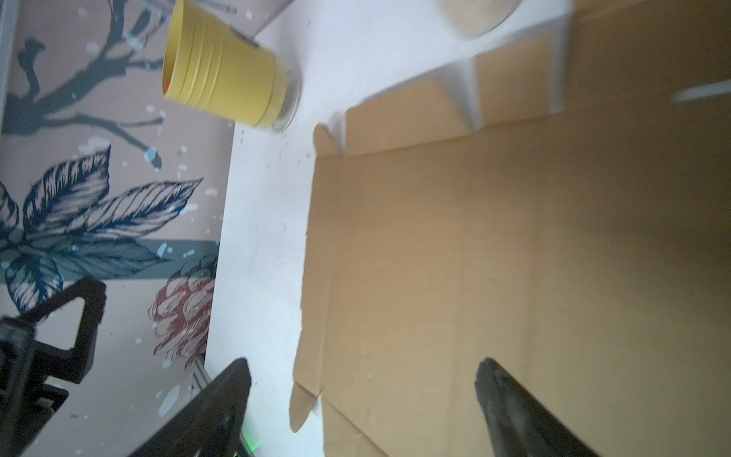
> Would the test x > width / 2 evaluate to true for the yellow cup?
no
> Which of the gripper's sides, left or right, faces the yellow cup from the wrist camera's view?
left
> If you faced the camera, which of your ears, left or right, would be farther from the cardboard located at 531,243?
right
